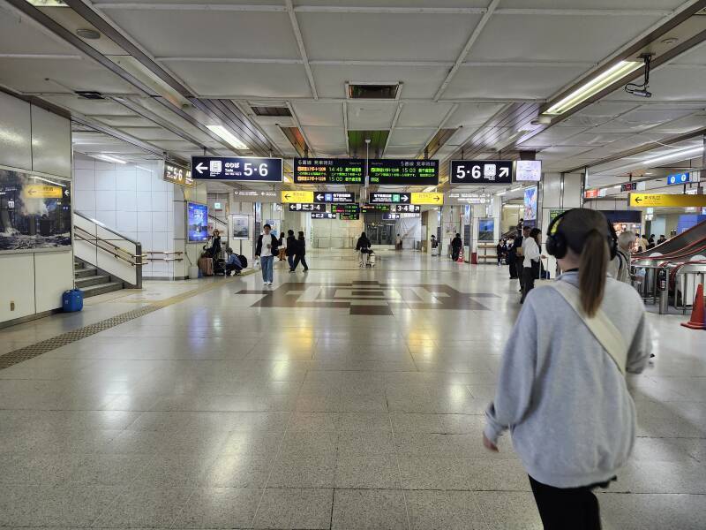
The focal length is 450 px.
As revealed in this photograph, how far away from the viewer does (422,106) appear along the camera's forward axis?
8.26 metres

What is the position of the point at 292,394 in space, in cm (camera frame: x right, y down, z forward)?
(-59, 126, 441)

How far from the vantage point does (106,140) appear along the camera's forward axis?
1109cm

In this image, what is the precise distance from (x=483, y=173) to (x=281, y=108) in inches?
225

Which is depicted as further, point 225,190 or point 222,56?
point 225,190

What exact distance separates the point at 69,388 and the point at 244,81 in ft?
15.5

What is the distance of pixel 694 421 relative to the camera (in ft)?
12.6

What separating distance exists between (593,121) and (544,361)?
9.13 m

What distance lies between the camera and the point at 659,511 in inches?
103

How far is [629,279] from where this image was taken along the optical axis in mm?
5105

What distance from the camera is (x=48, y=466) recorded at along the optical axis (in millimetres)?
3039

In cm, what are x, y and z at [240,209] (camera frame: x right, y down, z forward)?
(-641, -314, 2580)

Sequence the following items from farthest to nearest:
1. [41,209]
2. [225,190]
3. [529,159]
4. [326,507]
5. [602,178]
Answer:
[225,190]
[602,178]
[529,159]
[41,209]
[326,507]

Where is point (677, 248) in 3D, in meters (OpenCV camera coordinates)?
(9.81, -0.49, 13.70)

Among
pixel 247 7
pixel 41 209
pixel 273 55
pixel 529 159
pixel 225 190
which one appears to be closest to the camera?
pixel 247 7

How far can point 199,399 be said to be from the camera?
14.0ft

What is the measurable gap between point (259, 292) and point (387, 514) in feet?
31.7

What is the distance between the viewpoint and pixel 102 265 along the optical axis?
12555mm

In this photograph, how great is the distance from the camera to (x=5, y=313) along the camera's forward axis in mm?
7328

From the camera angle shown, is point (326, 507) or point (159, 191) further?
point (159, 191)

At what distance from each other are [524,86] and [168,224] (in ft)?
37.7

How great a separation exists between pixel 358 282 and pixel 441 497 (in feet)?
38.9

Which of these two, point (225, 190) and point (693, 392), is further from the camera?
point (225, 190)
